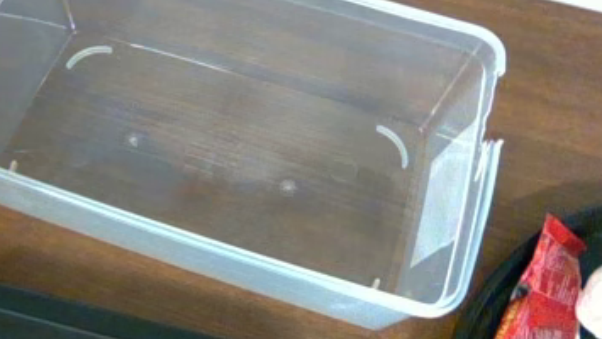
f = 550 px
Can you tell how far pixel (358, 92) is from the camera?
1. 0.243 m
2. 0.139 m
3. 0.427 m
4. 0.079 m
3
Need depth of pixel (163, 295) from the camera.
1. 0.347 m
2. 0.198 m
1
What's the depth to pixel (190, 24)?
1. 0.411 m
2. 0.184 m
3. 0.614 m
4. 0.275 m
1
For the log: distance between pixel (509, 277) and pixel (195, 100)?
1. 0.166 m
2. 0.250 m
2
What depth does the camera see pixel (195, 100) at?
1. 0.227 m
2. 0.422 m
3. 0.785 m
2
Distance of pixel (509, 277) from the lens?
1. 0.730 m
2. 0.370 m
2
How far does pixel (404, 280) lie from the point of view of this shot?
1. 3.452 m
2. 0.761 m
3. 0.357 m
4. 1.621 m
3
